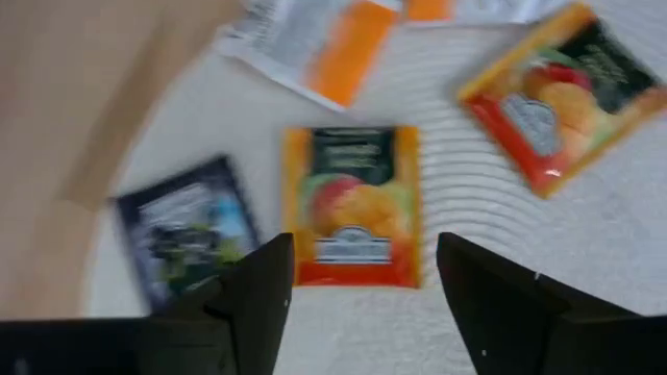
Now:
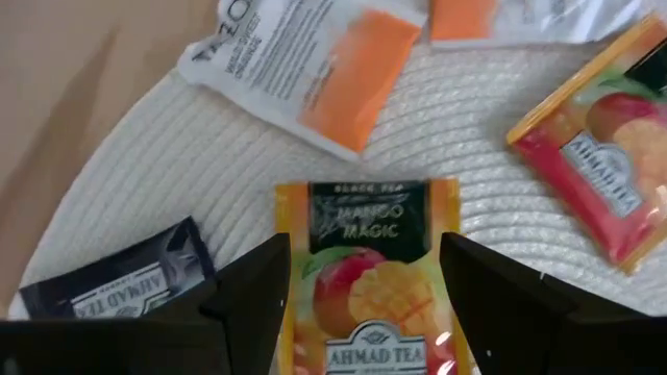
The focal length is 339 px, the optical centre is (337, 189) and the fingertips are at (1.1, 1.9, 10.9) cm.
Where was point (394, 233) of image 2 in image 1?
[368, 164]
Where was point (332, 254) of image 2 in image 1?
[324, 178]
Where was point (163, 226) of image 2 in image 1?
[206, 158]
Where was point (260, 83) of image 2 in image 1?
[275, 56]
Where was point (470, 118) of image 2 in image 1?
[433, 81]
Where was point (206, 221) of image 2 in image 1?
[236, 153]
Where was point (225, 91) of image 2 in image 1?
[250, 61]
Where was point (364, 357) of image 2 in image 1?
[343, 251]
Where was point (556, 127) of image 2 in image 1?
[496, 88]
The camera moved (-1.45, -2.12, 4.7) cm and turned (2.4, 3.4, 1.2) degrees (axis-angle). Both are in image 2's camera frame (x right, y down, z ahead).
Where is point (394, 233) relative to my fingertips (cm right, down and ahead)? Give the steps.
Match in image 1: (368, 164)
Lens distortion: small
Corrected for the turn = (368, 164) rotated by (-2.4, -3.4, -1.2) degrees = (347, 178)
Disparity in y = 178 − 233 = -55 px
Pixels from centre = 178 − 189 = -11 px
Depth = (focal length × move down − pixels from centre × move ahead) / disparity = (339 × (-2.12) − (-11) × 4.7) / (-55) = (-718.68 − (-51.7)) / (-55) = -666.98 / (-55) = 12.1 cm
Right of the camera = (x − centre x) × depth / focal length = (394 − 337) × 12.1 / 339 = 2.0 cm
Down from the camera = (y − centre y) × depth / focal length = (233 − 189) × 12.1 / 339 = 1.6 cm
Offset = (right, down, depth) − fingertips = (2.0, 1.6, 12.1) − (1.1, 1.9, 10.9) = (0.9, -0.3, 1.2) cm
Between the fingers? maybe
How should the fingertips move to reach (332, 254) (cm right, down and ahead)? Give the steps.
Match in image 1: (324, 178)
Lens distortion: small
Corrected for the turn = (324, 178) rotated by (-2.4, -3.4, -1.2) degrees = (304, 193)
Disparity in y = 193 − 254 = -61 px
Pixels from centre = 193 − 189 = 4 px
Depth = (focal length × move down − pixels from centre × move ahead) / disparity = (339 × (-2.12) − 4 × 4.7) / (-61) = (-718.68 − 18.8) / (-61) = -737.48 / (-61) = 12.1 cm
Right of the camera = (x − centre x) × depth / focal length = (332 − 337) × 12.1 / 339 = -0.2 cm
Down from the camera = (y − centre y) × depth / focal length = (254 − 189) × 12.1 / 339 = 2.3 cm
Offset = (right, down, depth) − fingertips = (-0.2, 2.3, 12.1) − (1.1, 1.9, 10.9) = (-1.3, 0.4, 1.2) cm
Between the fingers? maybe
